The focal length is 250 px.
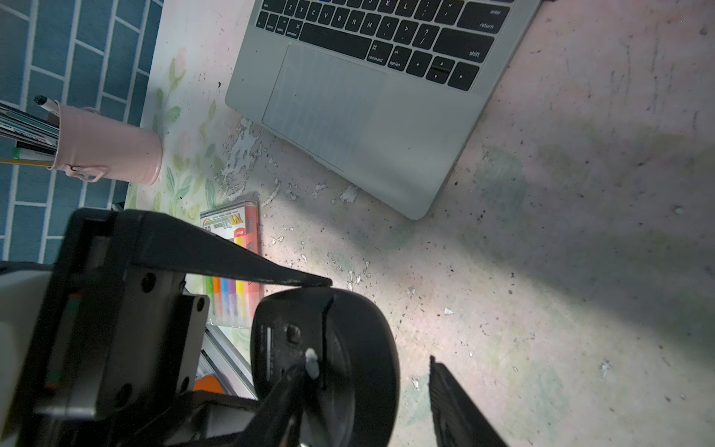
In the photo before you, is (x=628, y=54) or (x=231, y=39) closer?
(x=628, y=54)

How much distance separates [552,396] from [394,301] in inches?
4.59

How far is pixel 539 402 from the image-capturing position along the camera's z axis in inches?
6.40

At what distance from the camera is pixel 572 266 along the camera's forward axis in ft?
0.51

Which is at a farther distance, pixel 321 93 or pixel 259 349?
pixel 321 93

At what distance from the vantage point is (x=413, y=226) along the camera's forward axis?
209 mm

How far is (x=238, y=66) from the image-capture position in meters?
0.32

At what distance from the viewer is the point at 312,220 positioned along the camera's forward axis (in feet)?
0.86

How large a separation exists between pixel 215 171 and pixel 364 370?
362 mm

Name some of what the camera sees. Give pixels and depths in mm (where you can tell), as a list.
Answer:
- black mouse (348, 348)
- laptop (386, 127): 214 mm
- pink pen cup (112, 155): 386 mm

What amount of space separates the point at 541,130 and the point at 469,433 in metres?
0.18

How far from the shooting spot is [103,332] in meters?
0.08

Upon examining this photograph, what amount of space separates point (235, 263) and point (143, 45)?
1.994ft

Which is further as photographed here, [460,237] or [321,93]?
[321,93]

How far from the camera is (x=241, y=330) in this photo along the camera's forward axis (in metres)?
0.31

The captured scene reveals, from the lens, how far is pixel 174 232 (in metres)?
0.10

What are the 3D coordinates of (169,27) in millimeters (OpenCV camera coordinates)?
(-338, -335, 443)

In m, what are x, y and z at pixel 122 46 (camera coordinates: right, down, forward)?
(-0.429, -0.310, 0.451)
